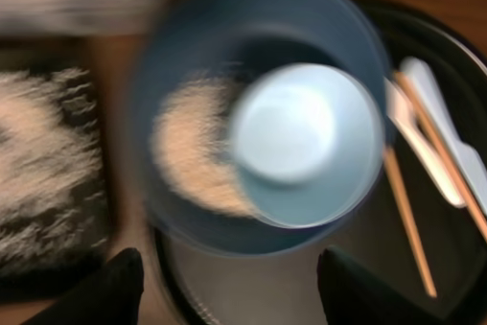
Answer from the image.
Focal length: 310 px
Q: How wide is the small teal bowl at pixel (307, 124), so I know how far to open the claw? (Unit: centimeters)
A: Roughly 12.1 cm
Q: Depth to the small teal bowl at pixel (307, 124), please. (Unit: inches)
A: Roughly 10.4 in
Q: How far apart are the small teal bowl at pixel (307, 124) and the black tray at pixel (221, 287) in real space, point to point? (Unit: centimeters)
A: Roughly 16.7 cm
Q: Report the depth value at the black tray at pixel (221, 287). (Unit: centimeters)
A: Roughly 28.8 cm
